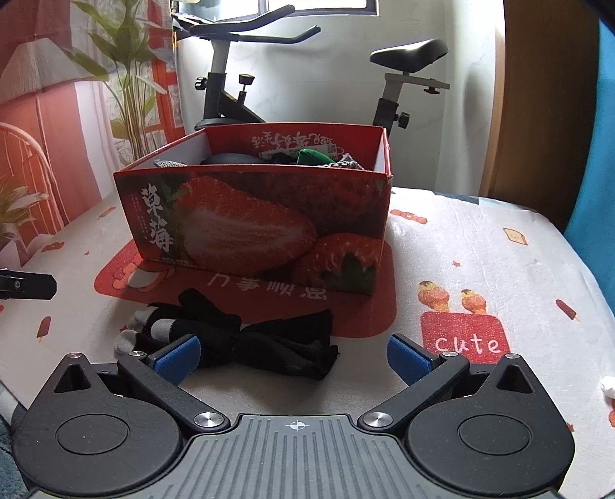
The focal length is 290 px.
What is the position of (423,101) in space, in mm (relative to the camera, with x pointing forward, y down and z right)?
(921, -664, 508)

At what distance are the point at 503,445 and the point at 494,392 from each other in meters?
0.024

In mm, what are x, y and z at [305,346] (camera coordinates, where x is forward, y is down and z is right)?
(200, 56, 7)

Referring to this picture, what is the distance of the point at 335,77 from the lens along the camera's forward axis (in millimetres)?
955

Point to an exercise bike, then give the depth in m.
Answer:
(228, 99), 0.849 m

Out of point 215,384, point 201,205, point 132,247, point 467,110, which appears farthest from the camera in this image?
point 467,110

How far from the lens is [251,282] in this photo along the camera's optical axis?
313 millimetres

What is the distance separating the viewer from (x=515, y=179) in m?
0.481

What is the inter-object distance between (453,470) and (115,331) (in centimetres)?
31.4

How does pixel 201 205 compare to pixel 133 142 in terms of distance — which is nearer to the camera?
pixel 201 205

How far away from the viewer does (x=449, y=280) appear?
0.970 ft

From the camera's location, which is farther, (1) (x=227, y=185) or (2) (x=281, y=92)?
(2) (x=281, y=92)

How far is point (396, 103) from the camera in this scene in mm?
731

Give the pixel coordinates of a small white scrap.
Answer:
(608, 386)

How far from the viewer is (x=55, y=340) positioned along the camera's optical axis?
0.796 ft

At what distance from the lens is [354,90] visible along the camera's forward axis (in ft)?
3.178

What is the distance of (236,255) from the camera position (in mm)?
299

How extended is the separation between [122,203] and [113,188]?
1.344ft

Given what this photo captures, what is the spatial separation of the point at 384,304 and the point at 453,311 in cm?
7.4
